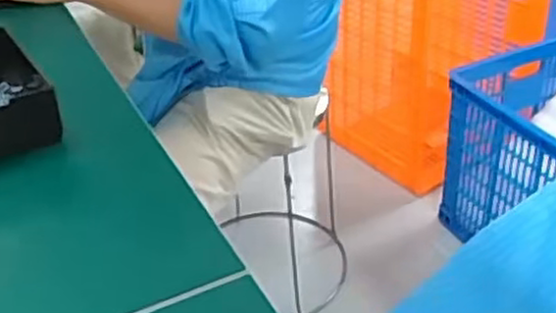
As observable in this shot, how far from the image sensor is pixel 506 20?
1784mm

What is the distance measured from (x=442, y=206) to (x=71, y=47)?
99.9 cm

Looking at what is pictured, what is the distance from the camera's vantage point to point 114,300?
513 mm

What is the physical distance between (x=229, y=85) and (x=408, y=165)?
2.378 feet

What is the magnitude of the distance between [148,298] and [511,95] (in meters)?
1.280

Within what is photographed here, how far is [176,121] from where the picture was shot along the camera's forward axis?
3.363 ft

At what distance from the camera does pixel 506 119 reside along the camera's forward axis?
1.294 meters

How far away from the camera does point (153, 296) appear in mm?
509

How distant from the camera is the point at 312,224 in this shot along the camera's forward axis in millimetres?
1637

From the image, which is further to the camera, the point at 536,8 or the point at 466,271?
the point at 536,8

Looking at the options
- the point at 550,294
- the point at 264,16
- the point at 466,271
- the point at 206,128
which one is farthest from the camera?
the point at 206,128

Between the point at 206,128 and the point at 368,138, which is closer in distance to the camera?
the point at 206,128

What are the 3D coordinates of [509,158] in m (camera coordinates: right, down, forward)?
(0.447, 0.004, 1.347)

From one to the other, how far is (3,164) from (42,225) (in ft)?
0.271

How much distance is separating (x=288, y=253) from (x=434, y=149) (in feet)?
1.710

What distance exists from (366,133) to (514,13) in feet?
1.604

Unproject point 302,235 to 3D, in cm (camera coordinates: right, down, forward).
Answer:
(5.6, 17.7, 160.3)

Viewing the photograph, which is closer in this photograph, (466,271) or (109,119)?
(466,271)

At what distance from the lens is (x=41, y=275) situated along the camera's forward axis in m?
0.543

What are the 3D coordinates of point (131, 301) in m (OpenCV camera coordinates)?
(-0.101, 0.101, 0.509)

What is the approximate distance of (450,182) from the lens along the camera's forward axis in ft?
5.096

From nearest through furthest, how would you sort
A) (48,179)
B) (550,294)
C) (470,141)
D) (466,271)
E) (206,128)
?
1. (550,294)
2. (466,271)
3. (48,179)
4. (206,128)
5. (470,141)

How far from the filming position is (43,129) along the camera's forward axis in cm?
64.3
